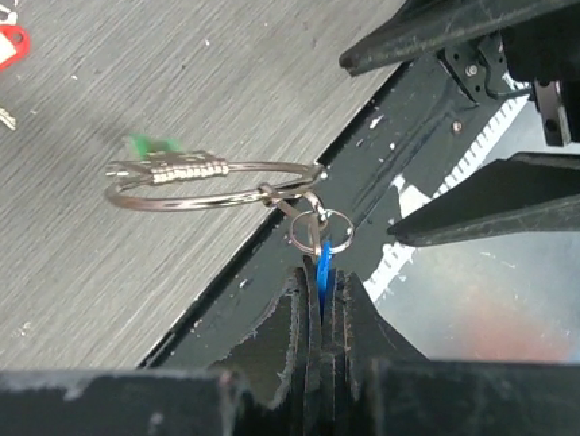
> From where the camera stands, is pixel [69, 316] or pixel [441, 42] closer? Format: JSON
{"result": "pixel [441, 42]"}
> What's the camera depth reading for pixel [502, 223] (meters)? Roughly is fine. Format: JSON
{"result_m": 0.17}
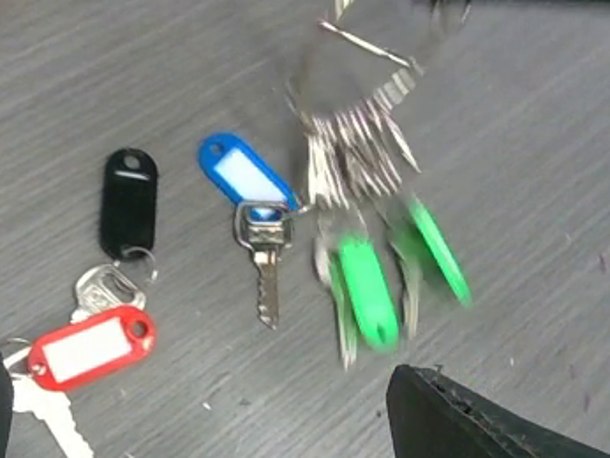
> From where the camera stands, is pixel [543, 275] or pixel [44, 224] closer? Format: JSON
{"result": "pixel [44, 224]"}
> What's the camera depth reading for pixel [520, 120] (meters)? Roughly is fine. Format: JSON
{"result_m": 0.37}
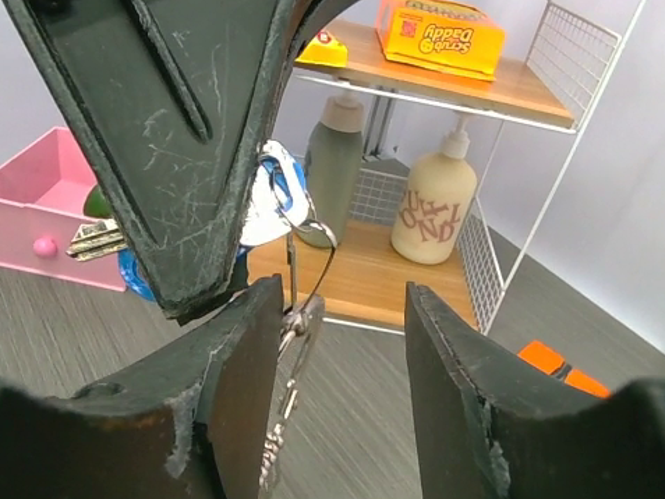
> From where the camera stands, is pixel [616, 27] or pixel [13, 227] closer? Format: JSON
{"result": "pixel [13, 227]"}
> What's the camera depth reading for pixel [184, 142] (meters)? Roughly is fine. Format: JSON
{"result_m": 0.12}
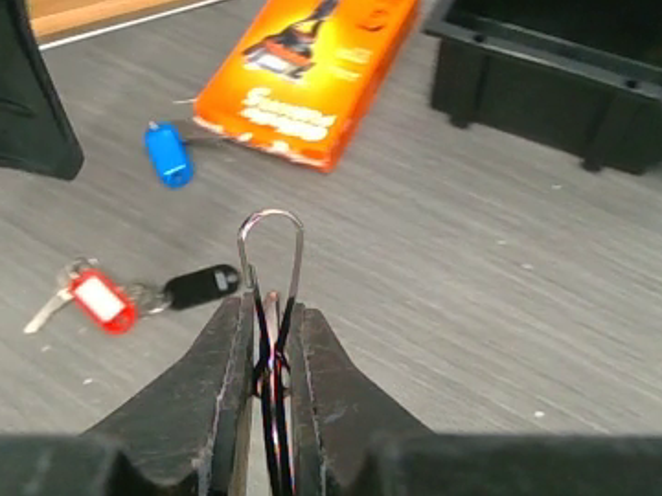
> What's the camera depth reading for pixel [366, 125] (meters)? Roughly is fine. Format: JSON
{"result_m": 0.49}
